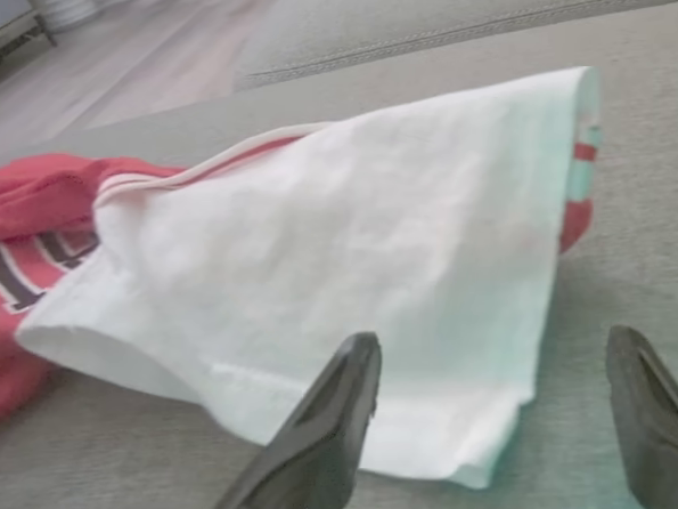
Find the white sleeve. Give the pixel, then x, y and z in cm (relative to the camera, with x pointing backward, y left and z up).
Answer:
(359, 247), at (-14.4, -0.5, 0.2)

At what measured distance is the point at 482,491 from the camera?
0.118 meters

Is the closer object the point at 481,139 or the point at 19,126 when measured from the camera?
the point at 481,139

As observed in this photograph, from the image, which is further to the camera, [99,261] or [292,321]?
[99,261]

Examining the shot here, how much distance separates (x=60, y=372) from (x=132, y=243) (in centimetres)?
5.8

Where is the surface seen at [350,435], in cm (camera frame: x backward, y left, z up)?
(-8.9, -0.2, -2.8)

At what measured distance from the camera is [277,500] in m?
0.075

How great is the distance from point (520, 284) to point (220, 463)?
8.8cm

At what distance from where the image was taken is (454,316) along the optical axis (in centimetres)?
13.3

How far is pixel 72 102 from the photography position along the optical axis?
6.879 feet

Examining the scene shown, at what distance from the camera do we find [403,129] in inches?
5.67

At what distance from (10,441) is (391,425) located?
0.382ft

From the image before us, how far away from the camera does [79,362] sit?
0.165 m

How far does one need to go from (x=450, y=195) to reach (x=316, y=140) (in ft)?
0.142

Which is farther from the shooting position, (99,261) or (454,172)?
(99,261)

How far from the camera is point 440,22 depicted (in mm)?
518

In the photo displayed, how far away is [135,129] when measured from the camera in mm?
368

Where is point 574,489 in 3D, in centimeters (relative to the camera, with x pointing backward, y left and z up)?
(-11.0, -4.9, -5.0)
